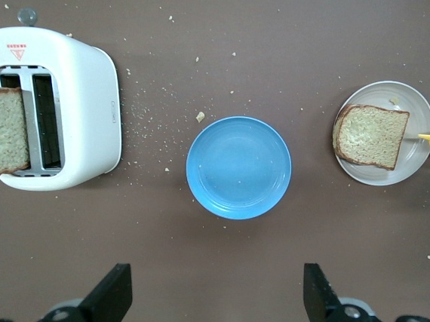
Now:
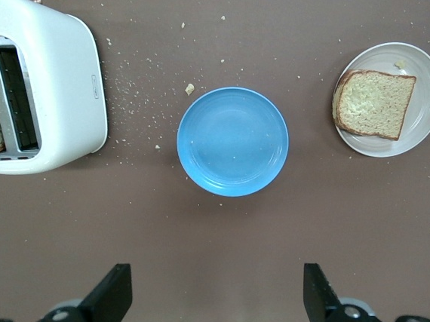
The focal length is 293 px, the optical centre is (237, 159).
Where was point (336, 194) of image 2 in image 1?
[336, 220]
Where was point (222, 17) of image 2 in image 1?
[233, 53]
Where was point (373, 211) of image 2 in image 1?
[371, 238]
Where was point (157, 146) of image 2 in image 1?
[166, 169]
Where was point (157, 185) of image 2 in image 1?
[164, 206]
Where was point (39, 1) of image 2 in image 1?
[70, 35]
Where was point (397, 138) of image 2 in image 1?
[392, 168]
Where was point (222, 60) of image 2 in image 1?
[232, 92]
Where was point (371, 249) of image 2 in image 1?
[369, 276]
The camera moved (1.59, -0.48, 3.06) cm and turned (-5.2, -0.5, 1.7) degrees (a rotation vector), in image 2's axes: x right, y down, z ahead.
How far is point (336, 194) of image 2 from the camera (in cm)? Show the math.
Same point in image 1: (336, 220)
Lens distortion: small
Corrected for the turn = (336, 220) rotated by (5.2, 0.5, -1.7) degrees = (339, 190)
Shift in y = 190 − 194 = -4 px, too small to triangulate
Depth ≈ 57.2 cm
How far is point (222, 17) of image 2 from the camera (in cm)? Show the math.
Same point in image 1: (233, 53)
Lens distortion: small
Corrected for the turn = (233, 53) rotated by (5.2, 0.5, -1.7) degrees = (232, 22)
Shift in x = 232 − 222 = 10 px
Pixels from centre = 232 − 237 = -5 px
Depth = (focal length × move right − pixels from centre × move ahead) / shift = (293 × 1.59 − (-5) × 3.06) / 10 = (465.87 − (-15.3)) / 10 = 481.17 / 10 = 48.1 cm
